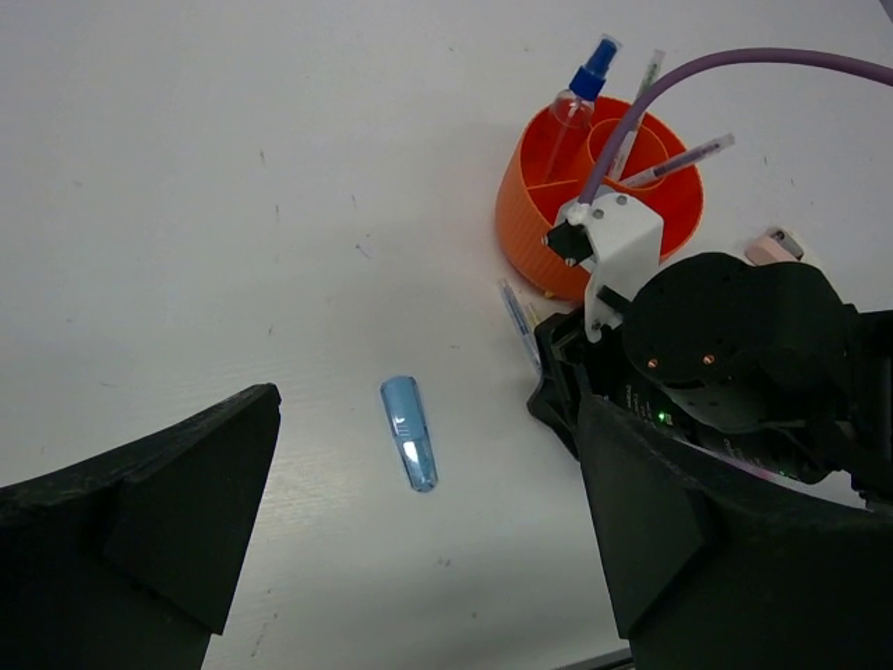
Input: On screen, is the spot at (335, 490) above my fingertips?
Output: No.
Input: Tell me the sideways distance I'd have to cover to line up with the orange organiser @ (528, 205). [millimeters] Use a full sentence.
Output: To line the gripper up with the orange organiser @ (528, 205), it needs to move 62 mm to the right.
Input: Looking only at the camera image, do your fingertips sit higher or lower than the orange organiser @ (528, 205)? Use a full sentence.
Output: The fingertips are lower in the camera image.
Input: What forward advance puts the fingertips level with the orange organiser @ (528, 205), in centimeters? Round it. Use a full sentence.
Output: Ignoring sideways offset, the orange organiser @ (528, 205) is ahead of the fingertips along the gripper's pointing direction by 24 cm.
